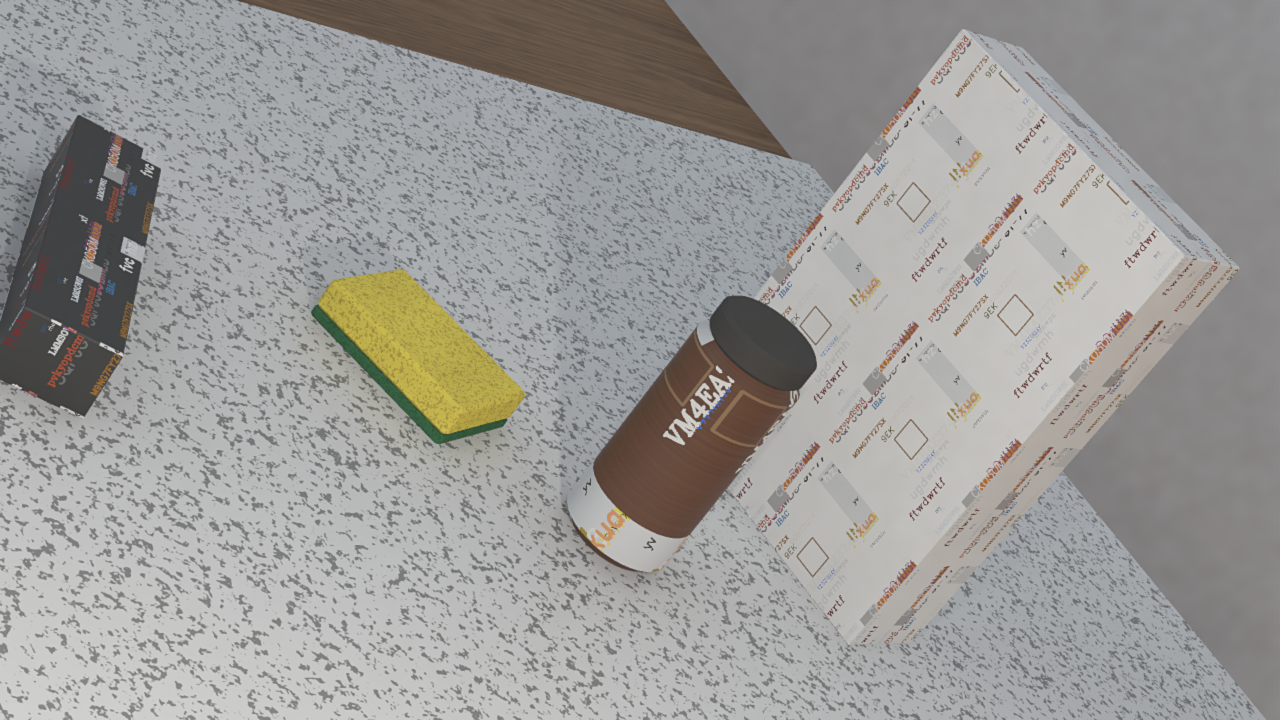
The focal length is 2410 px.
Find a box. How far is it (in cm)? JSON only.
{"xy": [79, 268], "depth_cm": 105.2}
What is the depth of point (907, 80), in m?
4.210
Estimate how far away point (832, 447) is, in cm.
130.2
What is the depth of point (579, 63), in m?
4.104
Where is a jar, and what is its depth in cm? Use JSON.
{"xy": [691, 434], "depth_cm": 116.5}
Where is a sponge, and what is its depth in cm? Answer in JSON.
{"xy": [418, 354], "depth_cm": 120.3}
